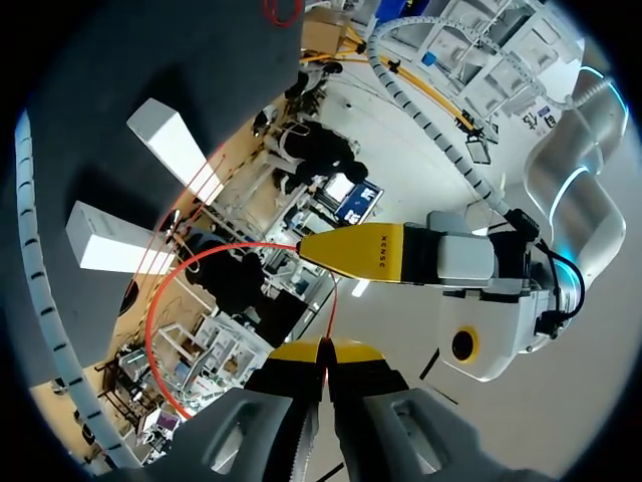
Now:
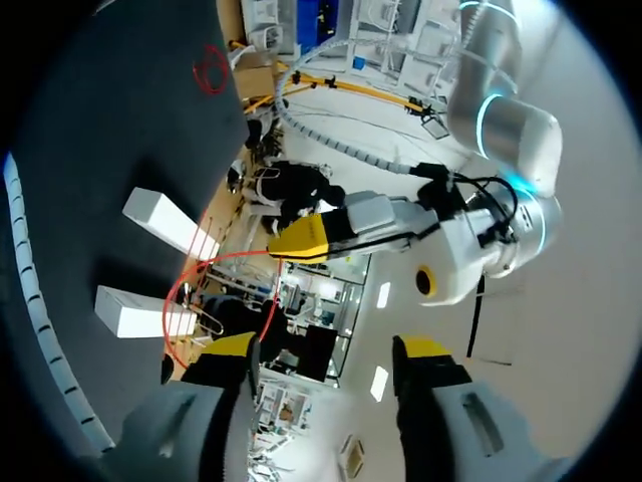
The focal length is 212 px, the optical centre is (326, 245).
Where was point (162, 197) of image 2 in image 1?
[175, 116]
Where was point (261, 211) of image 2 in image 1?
[276, 163]
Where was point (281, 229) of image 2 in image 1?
[289, 187]
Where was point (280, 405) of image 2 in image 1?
[228, 355]
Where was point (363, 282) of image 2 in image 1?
hidden
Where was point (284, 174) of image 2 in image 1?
[313, 135]
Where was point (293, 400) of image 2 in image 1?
[242, 354]
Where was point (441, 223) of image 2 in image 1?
[521, 297]
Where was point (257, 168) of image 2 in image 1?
[287, 120]
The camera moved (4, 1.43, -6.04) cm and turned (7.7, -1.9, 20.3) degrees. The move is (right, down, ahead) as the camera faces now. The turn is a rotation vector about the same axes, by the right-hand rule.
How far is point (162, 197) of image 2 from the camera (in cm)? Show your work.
Match in image 1: (175, 116)
Lens distortion: too large to triangulate
Estimated depth ≈ 28.7 cm
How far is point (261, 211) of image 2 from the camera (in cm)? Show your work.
Match in image 1: (276, 163)
Lens distortion: too large to triangulate
Estimated depth ≈ 225.0 cm
